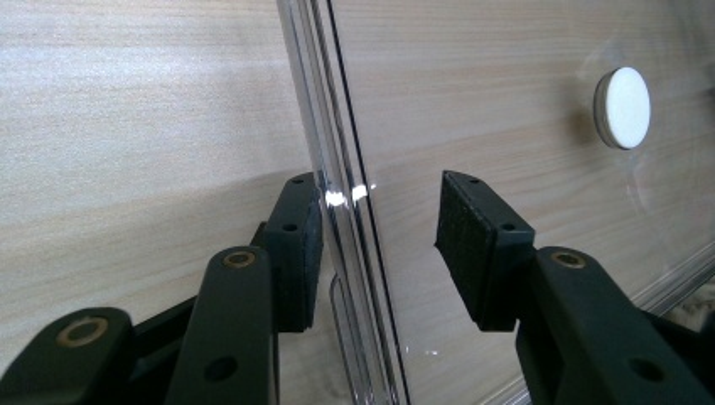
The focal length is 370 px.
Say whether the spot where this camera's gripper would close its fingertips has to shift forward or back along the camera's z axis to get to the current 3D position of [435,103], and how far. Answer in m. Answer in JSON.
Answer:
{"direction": "forward", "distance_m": 0.031}

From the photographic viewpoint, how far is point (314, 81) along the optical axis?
111mm

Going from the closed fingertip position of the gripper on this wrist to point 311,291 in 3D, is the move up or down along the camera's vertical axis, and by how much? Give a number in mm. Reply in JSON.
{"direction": "down", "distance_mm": 17}

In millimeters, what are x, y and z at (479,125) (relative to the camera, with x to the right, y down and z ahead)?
(51, -32, 151)

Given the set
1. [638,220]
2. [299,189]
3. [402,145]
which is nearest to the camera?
[299,189]

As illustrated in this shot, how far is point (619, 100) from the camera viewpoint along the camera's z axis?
14.7 cm

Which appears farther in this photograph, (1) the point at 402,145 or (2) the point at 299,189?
(1) the point at 402,145

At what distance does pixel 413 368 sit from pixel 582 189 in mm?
123

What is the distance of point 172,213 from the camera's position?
9.9 centimetres

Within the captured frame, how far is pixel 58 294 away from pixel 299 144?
7.1cm

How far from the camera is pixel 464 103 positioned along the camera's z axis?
0.489ft

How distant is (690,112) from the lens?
234mm

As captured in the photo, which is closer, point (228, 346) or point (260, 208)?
point (228, 346)

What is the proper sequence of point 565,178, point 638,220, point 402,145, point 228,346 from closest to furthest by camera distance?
1. point 228,346
2. point 402,145
3. point 565,178
4. point 638,220

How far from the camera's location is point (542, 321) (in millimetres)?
66

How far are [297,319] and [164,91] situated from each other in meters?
0.073

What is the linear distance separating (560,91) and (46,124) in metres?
0.200

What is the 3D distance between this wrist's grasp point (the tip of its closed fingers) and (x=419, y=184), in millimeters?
27

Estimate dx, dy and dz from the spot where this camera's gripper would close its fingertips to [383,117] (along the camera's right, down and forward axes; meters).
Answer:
(0.000, -0.032, 0.019)

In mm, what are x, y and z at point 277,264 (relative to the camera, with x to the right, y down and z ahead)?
(-16, 12, 73)

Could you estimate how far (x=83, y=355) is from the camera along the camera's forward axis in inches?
1.95

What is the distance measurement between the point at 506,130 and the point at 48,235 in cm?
16.0

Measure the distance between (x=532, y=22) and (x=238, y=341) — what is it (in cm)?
19.3

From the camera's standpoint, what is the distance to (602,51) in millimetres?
199

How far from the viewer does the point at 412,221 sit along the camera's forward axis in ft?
0.429

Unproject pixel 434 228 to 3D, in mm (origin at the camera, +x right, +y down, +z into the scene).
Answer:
(28, 9, 135)
